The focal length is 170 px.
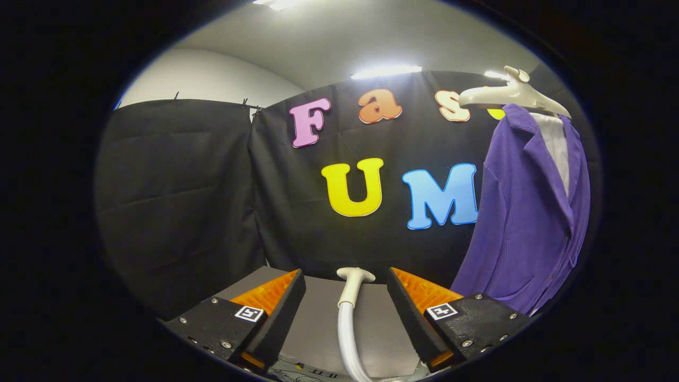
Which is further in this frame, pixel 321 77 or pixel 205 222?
pixel 321 77

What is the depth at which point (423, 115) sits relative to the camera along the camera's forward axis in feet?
2.247

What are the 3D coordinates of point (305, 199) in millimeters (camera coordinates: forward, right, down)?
(897, -204, 7)

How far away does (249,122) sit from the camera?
3.185 ft

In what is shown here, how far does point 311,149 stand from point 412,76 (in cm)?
75.2

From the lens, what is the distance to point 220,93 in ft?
2.991

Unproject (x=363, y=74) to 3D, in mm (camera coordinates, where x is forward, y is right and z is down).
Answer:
(1936, 282, -2116)

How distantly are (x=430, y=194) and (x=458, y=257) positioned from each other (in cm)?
40.6

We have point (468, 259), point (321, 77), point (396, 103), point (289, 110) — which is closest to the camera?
point (468, 259)

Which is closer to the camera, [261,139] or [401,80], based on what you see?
[401,80]

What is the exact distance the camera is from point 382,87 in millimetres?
746

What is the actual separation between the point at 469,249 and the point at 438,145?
2.018 feet

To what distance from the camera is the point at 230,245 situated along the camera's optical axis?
79.2 centimetres

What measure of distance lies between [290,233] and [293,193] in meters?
0.262

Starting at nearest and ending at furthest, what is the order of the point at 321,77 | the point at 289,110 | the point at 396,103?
the point at 396,103, the point at 289,110, the point at 321,77

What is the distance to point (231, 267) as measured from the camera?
76.8 cm

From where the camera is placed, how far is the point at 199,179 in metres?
0.657

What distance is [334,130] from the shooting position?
0.835 m

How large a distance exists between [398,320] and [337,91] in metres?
1.116

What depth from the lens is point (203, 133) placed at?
663 millimetres

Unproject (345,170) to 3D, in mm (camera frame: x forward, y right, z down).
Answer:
(840, 5, -157)

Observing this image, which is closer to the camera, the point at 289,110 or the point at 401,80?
the point at 401,80

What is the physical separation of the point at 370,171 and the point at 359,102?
17.20 inches
